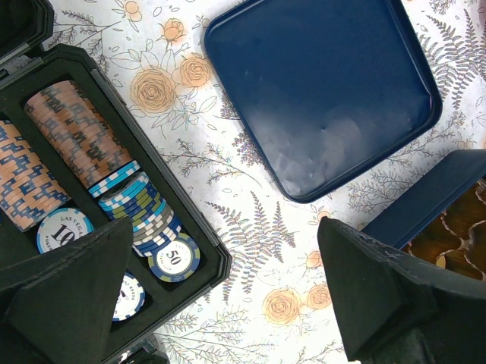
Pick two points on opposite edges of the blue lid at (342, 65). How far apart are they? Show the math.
Real size ≈ 18.9 cm
Edges: (244, 121), (412, 27)
Size in the image = √((412 − 244)² + (121 − 27)²) = 193 px
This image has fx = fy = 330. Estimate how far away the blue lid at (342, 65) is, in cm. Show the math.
Distance from the camera = focal length × real size ÷ size in the image = 330 × 18.9 ÷ 193 = 32.3 cm
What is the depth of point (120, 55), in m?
0.277
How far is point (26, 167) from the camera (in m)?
0.214
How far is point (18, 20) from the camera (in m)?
0.216
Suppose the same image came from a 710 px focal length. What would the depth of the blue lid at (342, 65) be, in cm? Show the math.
Distance from the camera = focal length × real size ÷ size in the image = 710 × 18.9 ÷ 193 = 69.5 cm
